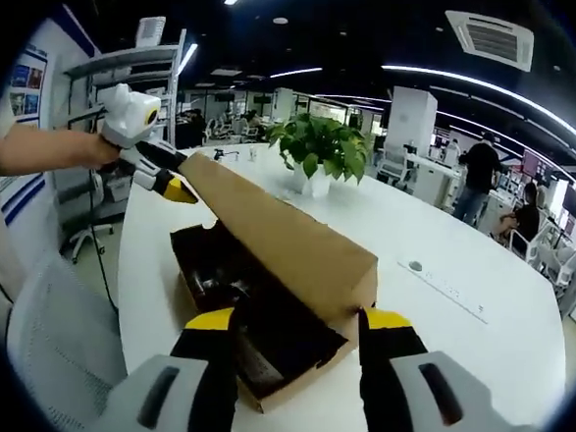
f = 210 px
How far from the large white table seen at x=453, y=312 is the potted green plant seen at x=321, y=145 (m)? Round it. Approximately 0.6m
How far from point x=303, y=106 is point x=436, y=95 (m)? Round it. Approximately 4.0m
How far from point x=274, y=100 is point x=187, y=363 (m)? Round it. Approximately 6.9m
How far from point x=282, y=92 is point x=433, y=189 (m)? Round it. Approximately 5.3m
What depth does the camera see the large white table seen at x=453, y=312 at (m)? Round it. Approximately 0.3m
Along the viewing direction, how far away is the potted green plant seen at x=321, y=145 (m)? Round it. Approximately 0.6m
